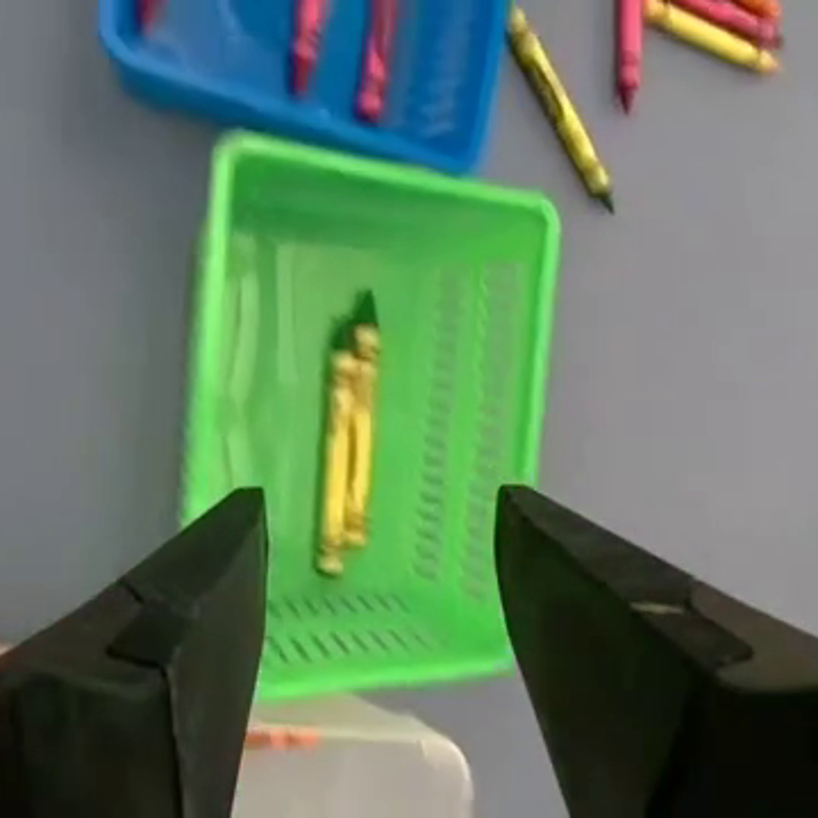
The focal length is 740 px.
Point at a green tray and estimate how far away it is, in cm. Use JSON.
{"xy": [332, 226], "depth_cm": 24.6}
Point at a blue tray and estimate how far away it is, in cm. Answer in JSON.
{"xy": [196, 80], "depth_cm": 18.4}
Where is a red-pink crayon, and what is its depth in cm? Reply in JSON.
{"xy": [625, 92], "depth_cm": 30.6}
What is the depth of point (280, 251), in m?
0.254
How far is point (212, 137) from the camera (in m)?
0.243
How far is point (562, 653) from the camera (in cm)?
8.4
